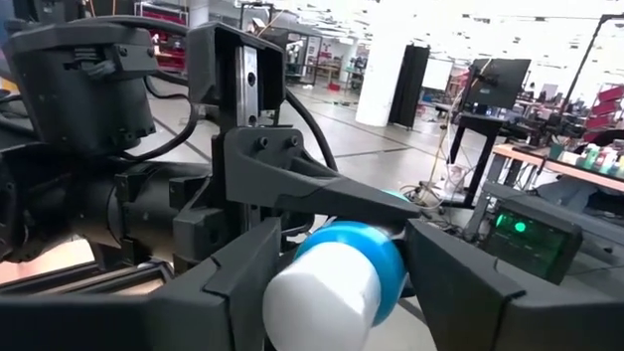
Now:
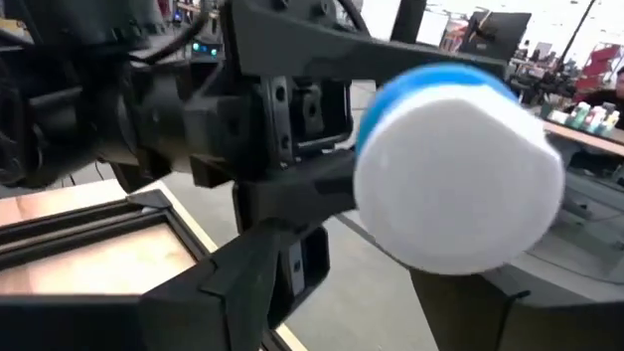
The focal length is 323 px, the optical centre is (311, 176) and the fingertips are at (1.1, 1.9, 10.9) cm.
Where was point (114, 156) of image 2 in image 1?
[97, 237]
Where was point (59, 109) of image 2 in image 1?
[49, 190]
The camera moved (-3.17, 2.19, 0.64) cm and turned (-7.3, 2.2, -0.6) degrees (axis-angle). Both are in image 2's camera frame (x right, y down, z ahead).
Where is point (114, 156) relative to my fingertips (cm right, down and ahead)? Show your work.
Same point in image 1: (97, 237)
Lens distortion: small
With the camera's turn undone = (97, 237) rotated by (7.3, -2.2, 0.6) degrees = (82, 194)
Disparity in y = 194 - 156 = 38 px
Pixels from centre = 194 - 176 = 18 px
Depth = (focal length * move down - pixels from centre * move ahead) / disparity = (323 * 2.19 - 18 * 0.64) / 38 = (707.37 - 11.52) / 38 = 695.85 / 38 = 18.3 cm
Right of the camera = (x - centre x) * depth / focal length = (114 - 311) * 18.3 / 323 = -11.2 cm
Down from the camera = (y - centre y) * depth / focal length = (156 - 176) * 18.3 / 323 = -1.1 cm
Offset = (right, down, depth) - fingertips = (-11.2, -1.1, 18.3) - (1.1, 1.9, 10.9) = (-12.3, -3.0, 7.4) cm
Between the fingers? no
